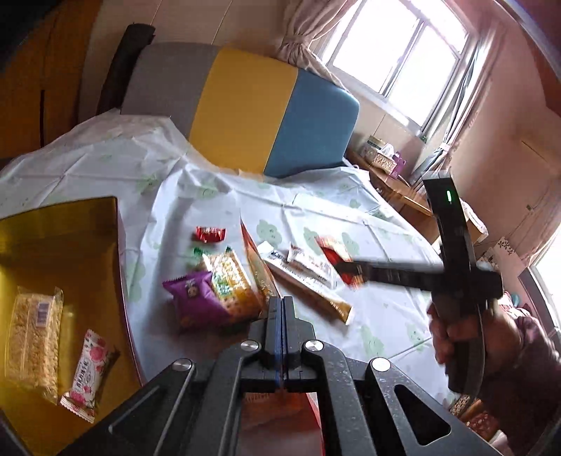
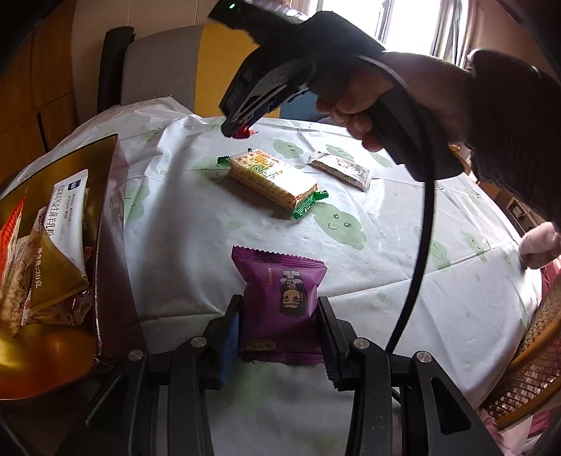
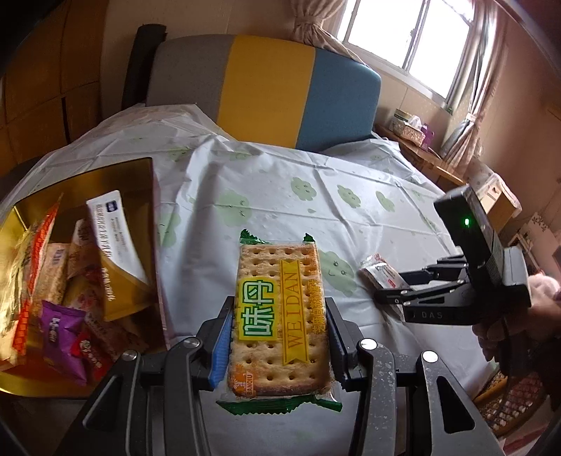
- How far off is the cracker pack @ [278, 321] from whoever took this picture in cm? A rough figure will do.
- 10 centimetres
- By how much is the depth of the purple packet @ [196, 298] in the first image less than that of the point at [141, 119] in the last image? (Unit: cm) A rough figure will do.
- 32 centimetres
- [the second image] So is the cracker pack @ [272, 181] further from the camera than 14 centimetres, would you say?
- yes
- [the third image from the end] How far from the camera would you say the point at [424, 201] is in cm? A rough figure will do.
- 129 centimetres
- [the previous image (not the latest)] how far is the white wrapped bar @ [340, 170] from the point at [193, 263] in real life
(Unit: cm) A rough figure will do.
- 21 centimetres
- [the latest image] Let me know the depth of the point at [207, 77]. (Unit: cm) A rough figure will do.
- 69 centimetres
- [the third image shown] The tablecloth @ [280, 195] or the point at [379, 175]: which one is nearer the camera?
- the tablecloth @ [280, 195]
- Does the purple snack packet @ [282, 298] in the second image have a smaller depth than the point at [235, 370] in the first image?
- no
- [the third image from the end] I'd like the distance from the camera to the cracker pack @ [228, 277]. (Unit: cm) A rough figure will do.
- 23 centimetres
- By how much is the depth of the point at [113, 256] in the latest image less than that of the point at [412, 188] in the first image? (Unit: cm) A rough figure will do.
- 124 centimetres
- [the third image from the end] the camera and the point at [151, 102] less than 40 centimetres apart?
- no
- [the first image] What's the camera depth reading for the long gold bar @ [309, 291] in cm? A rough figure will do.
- 29 centimetres
